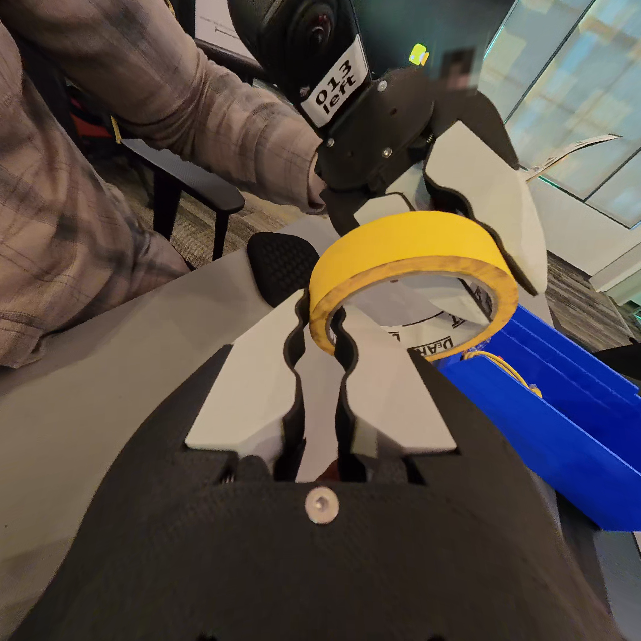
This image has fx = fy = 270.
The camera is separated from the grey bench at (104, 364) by 25.9 centimeters.
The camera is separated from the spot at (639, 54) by 292.6 centimeters.
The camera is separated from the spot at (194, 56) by 28.5 centimeters.
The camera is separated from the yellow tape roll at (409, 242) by 9.9 centimeters.
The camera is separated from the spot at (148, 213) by 151.1 centimeters.
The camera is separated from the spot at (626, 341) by 301.8 centimeters.
